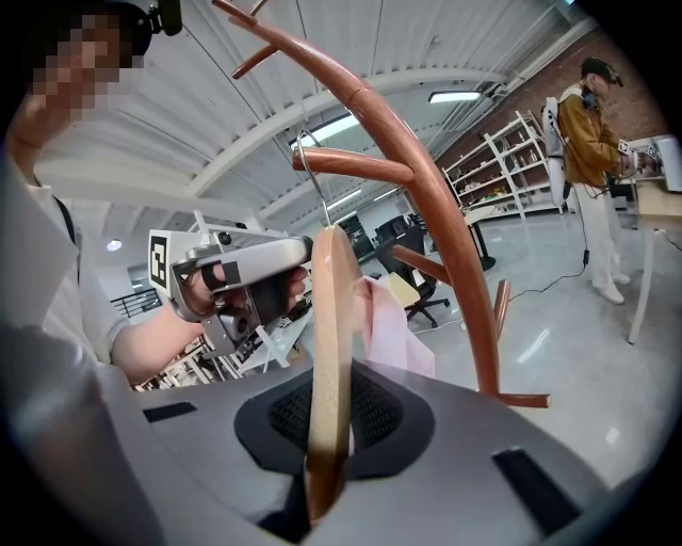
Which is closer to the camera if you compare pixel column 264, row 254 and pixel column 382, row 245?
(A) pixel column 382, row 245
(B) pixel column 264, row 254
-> (B)
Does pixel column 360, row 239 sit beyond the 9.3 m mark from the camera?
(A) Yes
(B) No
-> (B)
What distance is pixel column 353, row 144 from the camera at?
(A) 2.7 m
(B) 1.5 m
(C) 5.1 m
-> (A)
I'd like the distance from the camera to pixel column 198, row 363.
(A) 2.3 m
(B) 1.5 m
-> (A)
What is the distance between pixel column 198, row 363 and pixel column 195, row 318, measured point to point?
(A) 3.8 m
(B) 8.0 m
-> (A)
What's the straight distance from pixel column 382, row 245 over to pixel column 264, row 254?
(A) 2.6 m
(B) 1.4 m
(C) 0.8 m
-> (B)
